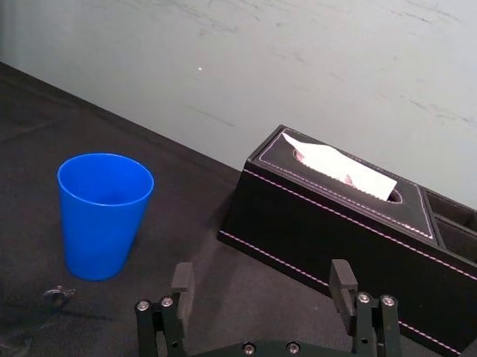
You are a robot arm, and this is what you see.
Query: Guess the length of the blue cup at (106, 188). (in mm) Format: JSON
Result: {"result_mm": 95}
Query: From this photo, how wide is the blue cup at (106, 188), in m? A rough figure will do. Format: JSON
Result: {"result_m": 0.05}
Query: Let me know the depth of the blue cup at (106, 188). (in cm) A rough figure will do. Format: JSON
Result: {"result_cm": 27}
